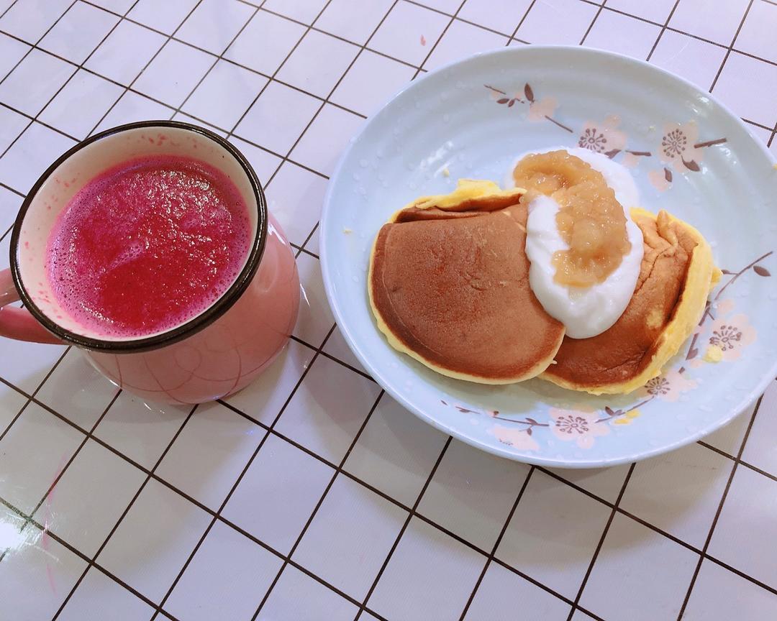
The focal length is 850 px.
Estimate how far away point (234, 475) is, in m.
0.362
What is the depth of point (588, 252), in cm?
33.0
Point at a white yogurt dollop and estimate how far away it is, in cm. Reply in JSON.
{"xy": [550, 240], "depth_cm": 33.3}
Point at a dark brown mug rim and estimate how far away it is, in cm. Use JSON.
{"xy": [191, 323], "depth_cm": 28.8}
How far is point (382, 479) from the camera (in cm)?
35.7
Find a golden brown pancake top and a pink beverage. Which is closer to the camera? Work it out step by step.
Golden brown pancake top: at (462, 291), depth ≈ 33.9 cm
Pink beverage: at (148, 246), depth ≈ 30.7 cm
Compare the depths: 30.7 < 33.9
Closer: pink beverage
